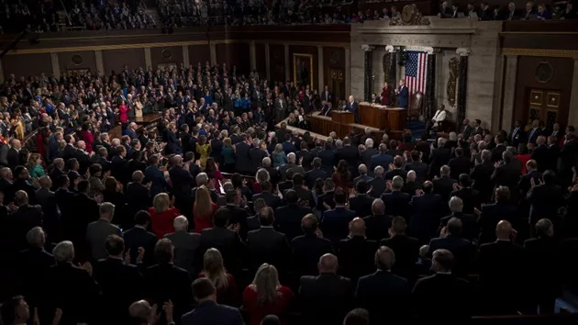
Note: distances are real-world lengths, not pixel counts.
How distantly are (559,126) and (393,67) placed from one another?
24.9 ft

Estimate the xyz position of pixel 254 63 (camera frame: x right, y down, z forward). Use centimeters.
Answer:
(-197, -565, 2873)

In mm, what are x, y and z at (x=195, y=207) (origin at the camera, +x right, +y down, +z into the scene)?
(-1264, 604, 6805)

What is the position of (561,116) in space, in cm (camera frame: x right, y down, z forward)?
(751, -128, 1384)

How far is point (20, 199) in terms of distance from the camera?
22.9 feet

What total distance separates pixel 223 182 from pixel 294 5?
17755 millimetres

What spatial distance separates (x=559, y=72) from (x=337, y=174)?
8.25 m

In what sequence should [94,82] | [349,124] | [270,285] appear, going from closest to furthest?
1. [270,285]
2. [349,124]
3. [94,82]

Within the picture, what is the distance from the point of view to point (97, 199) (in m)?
7.89

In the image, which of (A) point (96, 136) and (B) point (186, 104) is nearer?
(A) point (96, 136)

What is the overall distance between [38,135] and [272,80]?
14.8 meters

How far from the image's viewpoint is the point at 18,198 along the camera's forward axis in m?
6.98

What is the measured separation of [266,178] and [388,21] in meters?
13.1

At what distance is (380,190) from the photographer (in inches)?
332

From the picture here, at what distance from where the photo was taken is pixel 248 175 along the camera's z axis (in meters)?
12.5

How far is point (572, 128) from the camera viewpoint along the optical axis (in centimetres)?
1167

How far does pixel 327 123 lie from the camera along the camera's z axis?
1909 cm

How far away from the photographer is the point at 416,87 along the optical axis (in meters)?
19.0

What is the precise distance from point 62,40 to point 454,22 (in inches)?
720

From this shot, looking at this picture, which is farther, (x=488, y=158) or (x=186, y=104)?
(x=186, y=104)

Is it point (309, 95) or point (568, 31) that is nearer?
point (568, 31)

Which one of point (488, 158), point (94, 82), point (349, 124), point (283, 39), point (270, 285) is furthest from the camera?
point (283, 39)

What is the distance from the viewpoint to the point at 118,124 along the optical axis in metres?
19.1
